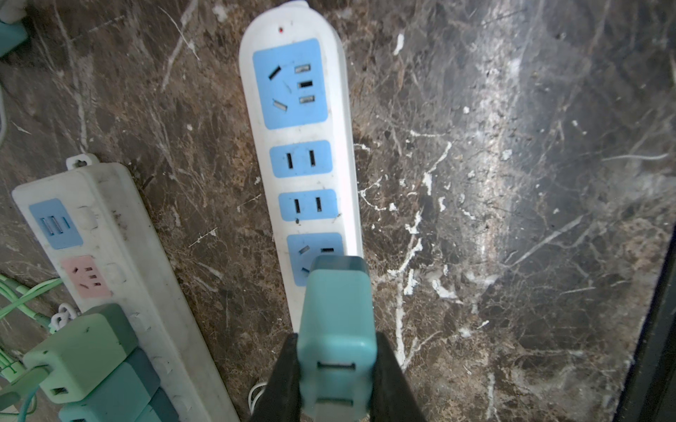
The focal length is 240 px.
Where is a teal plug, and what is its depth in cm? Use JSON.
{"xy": [336, 349], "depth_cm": 7.3}
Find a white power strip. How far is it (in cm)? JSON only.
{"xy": [292, 55], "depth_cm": 11.1}
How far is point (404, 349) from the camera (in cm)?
18.7
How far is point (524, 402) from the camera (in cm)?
18.3
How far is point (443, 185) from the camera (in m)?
0.144
